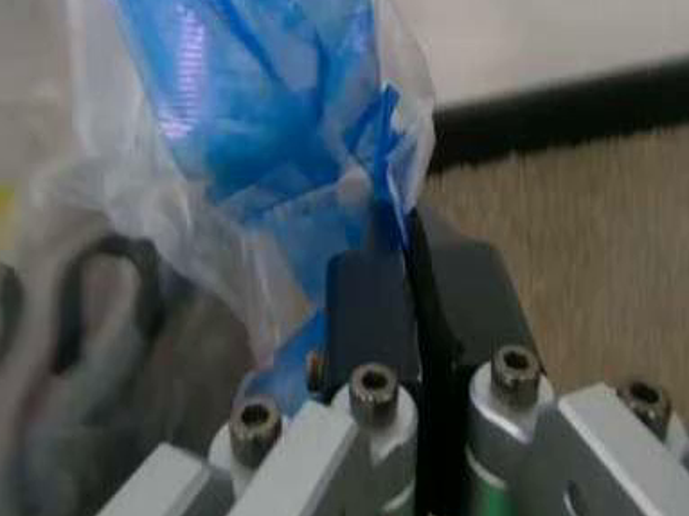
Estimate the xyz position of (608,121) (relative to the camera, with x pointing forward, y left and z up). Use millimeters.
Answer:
(494, -224, 87)

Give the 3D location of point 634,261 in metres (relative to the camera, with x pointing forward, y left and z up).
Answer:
(0.438, -0.216, -0.002)

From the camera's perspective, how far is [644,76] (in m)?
0.474

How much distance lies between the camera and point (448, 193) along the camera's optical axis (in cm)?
50.0

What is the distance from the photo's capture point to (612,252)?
17.54 inches

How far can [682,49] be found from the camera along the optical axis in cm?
46.7

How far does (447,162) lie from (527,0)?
12.0 centimetres

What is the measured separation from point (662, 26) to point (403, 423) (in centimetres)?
46.3

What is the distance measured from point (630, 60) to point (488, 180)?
0.133 metres

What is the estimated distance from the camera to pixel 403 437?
0.285 ft

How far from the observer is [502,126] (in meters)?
0.490

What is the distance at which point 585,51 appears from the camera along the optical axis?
460mm

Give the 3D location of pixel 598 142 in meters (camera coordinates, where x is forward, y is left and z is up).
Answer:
(0.504, -0.219, 0.074)

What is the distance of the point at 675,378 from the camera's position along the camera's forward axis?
1.256 ft

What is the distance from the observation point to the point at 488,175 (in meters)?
0.503
